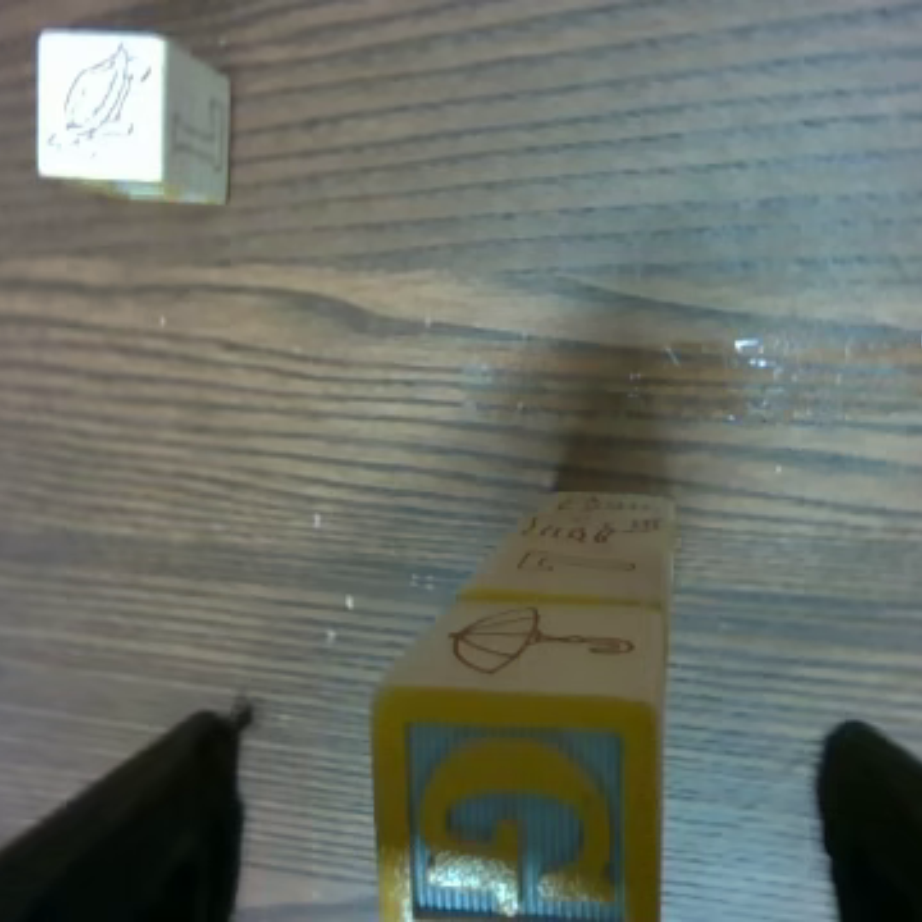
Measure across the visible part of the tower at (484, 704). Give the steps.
Physical span ≈ 2.8 cm
Opposite edges: (376, 699), (662, 713)
Span in the image = sqrt((662 - 376)^2 + (713 - 699)^2) = 286 px
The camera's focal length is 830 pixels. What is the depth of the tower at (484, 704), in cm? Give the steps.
Distance = focal length * physical span / span in the image = 830 * 2.8 / 286 = 8.1 cm
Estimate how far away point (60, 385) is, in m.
0.220
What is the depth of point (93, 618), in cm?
22.6
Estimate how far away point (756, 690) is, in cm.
20.3
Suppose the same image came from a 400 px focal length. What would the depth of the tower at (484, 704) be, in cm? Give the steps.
Distance = focal length * physical span / span in the image = 400 * 2.8 / 286 = 3.9 cm
